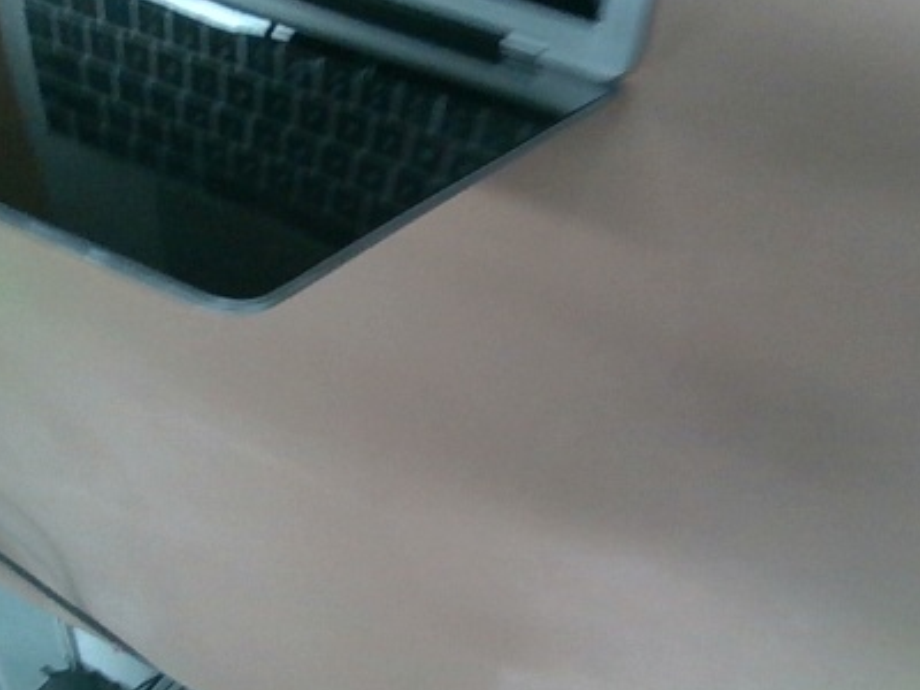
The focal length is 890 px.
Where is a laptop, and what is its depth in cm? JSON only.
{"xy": [261, 81], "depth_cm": 26.6}
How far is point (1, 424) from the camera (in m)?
0.62
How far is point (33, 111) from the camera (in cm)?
23.3
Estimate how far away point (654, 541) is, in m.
0.43
